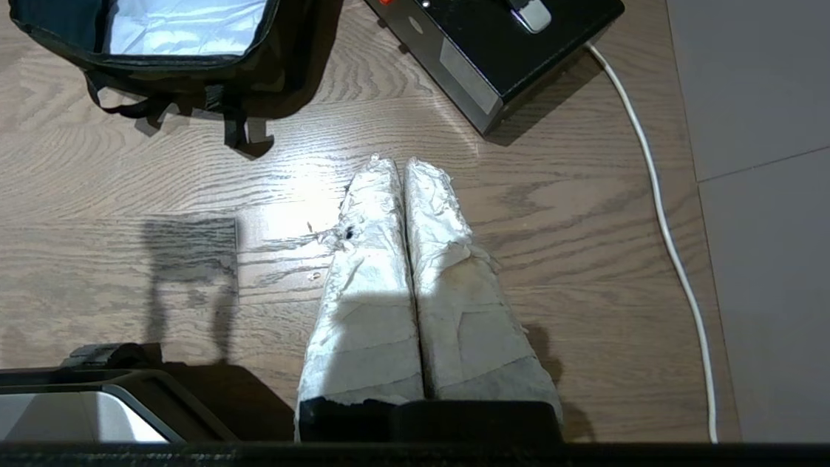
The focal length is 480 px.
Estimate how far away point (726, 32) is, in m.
0.528
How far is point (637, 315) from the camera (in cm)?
58.9
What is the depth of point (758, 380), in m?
0.535
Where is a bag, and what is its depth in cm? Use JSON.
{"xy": [171, 11], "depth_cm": 67.6}
